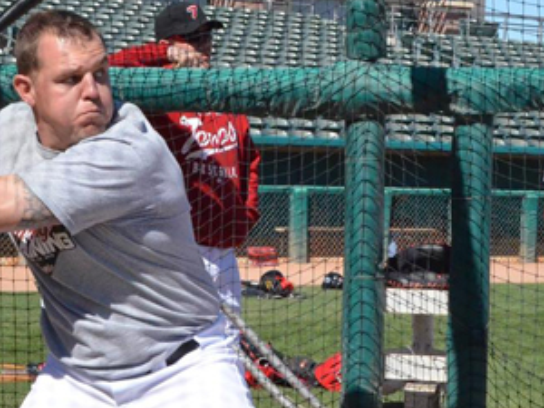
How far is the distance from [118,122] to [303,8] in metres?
11.8

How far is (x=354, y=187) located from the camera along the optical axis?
3811mm

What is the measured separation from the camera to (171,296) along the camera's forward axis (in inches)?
112

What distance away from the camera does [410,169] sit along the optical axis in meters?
14.7

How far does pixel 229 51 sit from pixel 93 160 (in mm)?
10142

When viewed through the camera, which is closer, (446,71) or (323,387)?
(446,71)

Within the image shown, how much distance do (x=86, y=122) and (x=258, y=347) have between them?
7.03 feet

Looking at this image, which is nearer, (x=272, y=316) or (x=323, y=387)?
(x=323, y=387)

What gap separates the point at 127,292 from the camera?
2.83m

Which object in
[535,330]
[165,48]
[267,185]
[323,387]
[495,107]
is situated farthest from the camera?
[267,185]

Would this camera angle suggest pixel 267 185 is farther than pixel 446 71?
Yes

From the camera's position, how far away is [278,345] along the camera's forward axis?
8533mm

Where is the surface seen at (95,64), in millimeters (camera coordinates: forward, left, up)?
(2746, 446, 352)

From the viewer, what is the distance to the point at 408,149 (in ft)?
30.4

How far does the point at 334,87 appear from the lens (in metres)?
3.76

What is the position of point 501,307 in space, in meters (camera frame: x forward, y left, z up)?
(11.24, -2.37, -1.07)

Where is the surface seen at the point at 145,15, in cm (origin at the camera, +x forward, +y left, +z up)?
(1390, 161, 241)

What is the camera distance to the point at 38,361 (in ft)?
24.4

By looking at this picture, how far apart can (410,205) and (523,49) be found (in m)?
3.14

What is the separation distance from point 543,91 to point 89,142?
174cm

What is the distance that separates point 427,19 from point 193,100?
625 cm

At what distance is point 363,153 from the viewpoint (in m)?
3.78

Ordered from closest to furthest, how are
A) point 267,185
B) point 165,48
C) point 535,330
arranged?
point 165,48
point 535,330
point 267,185
